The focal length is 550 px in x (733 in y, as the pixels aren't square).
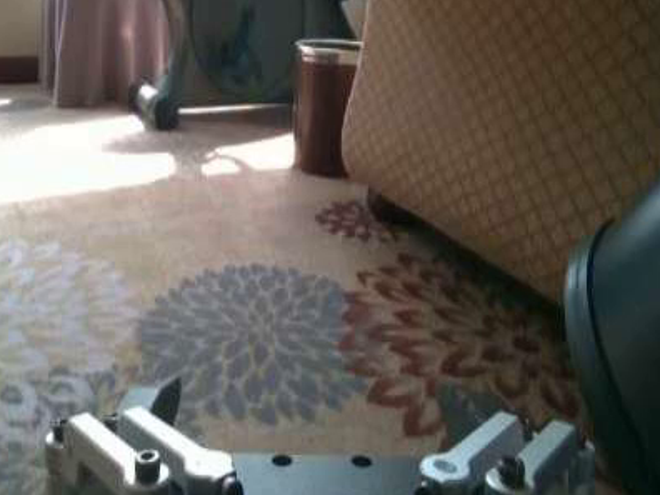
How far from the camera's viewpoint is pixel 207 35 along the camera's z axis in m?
1.89

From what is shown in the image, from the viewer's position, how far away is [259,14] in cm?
195.8

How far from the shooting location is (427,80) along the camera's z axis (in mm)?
1005

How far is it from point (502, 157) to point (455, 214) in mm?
120

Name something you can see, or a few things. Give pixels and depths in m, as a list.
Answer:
- small brown pot (324, 107): 1.383 m

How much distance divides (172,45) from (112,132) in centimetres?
35.7

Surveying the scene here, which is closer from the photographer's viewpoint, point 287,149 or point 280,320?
point 280,320

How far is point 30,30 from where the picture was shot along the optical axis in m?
2.27

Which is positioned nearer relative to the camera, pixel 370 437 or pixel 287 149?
pixel 370 437

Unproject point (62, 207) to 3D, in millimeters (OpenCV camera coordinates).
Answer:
(-581, -65, 1127)

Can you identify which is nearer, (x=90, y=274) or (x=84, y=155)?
(x=90, y=274)

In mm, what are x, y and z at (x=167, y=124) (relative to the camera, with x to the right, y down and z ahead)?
(-537, -306, 1735)

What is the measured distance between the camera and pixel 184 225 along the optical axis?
1095 mm

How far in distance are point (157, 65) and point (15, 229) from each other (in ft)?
3.79

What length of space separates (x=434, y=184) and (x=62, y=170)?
3.039ft

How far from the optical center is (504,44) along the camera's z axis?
0.87m

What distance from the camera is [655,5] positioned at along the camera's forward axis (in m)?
0.68

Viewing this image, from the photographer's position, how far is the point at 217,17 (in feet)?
6.21
